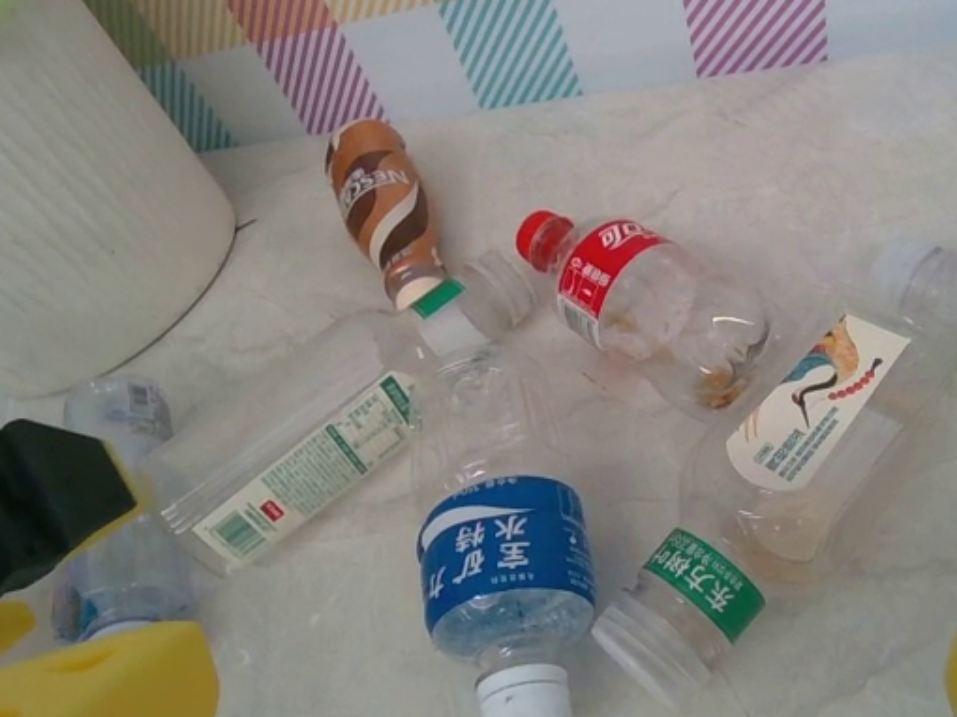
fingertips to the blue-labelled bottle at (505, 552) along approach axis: 13.5cm.
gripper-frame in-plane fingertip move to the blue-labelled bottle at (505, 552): Left 2.3cm, down 9.6cm.
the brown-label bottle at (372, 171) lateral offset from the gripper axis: Left 12.0cm.
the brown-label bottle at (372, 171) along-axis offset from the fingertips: 38.7cm.
